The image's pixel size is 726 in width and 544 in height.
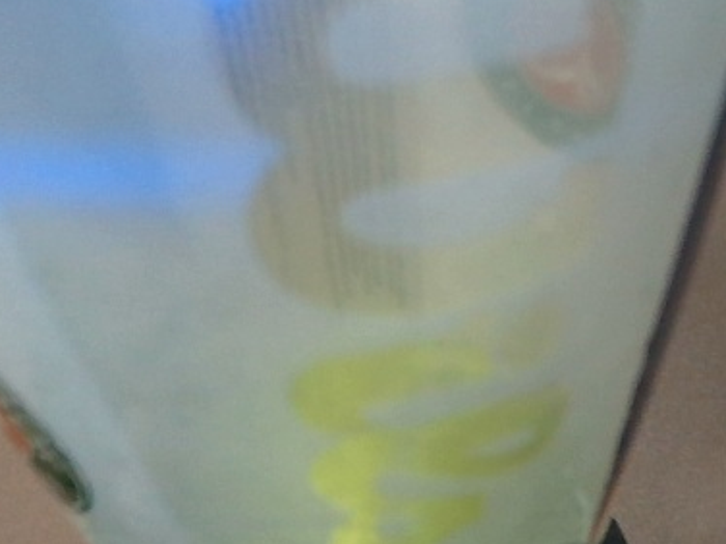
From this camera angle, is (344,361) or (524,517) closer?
(344,361)

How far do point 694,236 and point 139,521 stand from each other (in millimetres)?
207

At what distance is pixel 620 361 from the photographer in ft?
0.45

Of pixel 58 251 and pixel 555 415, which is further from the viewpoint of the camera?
pixel 555 415

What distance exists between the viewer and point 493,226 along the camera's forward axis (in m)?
0.06

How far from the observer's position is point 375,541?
0.07 metres

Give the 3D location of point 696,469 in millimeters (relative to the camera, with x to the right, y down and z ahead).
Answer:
(81, 48, 175)

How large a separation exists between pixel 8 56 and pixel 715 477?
0.17 metres

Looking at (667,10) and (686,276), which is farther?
(686,276)

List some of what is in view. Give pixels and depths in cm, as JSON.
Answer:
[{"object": "can", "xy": [362, 299], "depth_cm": 6.1}]

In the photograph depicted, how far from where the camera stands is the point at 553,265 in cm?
8.3

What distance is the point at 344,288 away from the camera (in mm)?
61

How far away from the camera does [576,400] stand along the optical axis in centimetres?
11.8

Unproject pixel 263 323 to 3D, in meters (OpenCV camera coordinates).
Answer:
(-0.008, 0.004, 0.061)

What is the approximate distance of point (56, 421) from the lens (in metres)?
0.07

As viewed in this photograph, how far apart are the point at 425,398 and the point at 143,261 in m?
0.03

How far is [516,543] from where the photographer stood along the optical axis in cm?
8.4

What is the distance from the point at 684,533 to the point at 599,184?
10.8 centimetres
